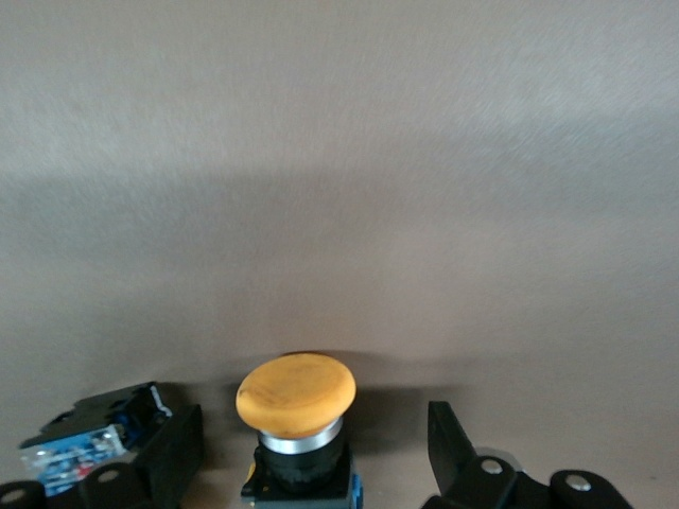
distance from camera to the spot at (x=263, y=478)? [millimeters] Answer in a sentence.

From where the picture was taken, the spot at (x=263, y=478) is about 136 mm away.

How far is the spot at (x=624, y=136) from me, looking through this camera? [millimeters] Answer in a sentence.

The z-distance from the camera to the spot at (x=624, y=136) is 128 mm.

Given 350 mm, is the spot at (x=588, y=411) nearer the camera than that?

Yes

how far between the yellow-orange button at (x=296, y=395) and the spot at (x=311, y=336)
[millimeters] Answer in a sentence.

The direct distance between the yellow-orange button at (x=296, y=395) and the spot at (x=311, y=336) works out to 23 mm.

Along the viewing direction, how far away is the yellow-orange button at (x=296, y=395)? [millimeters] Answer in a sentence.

The distance between the lens and the yellow-orange button at (x=296, y=395) is 129 mm.

